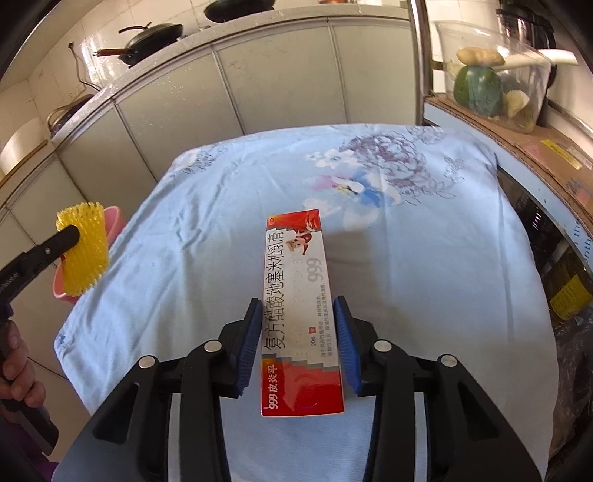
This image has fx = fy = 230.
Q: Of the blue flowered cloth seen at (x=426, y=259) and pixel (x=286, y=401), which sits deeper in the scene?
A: The blue flowered cloth seen at (x=426, y=259) is the more distant one.
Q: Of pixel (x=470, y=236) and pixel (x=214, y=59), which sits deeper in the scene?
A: Pixel (x=214, y=59) is the more distant one.
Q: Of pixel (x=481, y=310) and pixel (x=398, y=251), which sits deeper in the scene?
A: Pixel (x=398, y=251) is the more distant one.
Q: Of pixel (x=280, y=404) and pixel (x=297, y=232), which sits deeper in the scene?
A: Pixel (x=297, y=232) is the more distant one.
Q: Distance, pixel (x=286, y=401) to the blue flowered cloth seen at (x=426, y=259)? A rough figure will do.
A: About 141mm apart.
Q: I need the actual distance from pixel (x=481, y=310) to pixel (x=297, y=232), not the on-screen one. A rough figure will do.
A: ~147mm
